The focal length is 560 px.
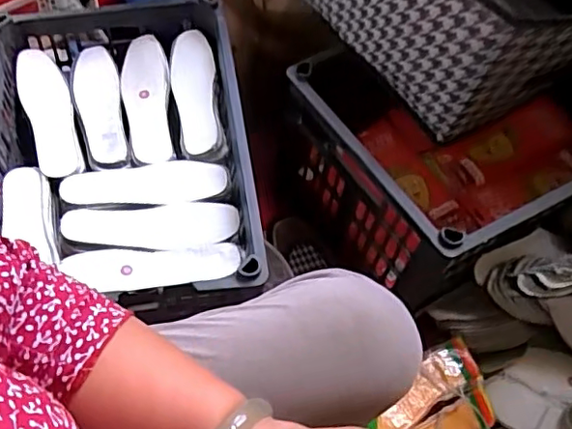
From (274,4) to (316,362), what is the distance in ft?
2.09

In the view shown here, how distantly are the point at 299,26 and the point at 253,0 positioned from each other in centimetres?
7.8

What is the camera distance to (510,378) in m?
0.84

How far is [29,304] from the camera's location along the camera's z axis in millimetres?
308

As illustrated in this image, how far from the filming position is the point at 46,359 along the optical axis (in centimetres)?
29.5

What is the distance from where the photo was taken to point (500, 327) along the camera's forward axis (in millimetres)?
863

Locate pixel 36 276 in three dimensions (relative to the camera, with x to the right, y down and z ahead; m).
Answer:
(-0.155, 0.038, 0.324)

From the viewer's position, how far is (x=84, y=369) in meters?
0.30

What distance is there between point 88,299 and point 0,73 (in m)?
0.63

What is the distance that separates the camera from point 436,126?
0.78 metres

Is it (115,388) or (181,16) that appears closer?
(115,388)

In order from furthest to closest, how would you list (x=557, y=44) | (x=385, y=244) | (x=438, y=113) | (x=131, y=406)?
(x=385, y=244), (x=438, y=113), (x=557, y=44), (x=131, y=406)

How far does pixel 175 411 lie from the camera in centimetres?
29.1

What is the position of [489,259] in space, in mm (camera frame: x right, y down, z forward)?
(257, 69, 821)

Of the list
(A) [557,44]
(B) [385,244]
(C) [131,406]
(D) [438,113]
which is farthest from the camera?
(B) [385,244]

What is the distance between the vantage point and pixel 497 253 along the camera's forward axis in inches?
32.30

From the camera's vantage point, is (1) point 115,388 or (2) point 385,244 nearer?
(1) point 115,388

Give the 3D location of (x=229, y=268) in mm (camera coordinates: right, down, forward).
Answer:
(-72, 68, 681)

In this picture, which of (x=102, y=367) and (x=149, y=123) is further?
(x=149, y=123)

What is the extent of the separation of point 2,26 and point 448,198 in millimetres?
750

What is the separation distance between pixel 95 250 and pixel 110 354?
1.343 feet

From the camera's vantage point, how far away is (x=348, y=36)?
81.9 centimetres

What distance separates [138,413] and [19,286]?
0.10 m
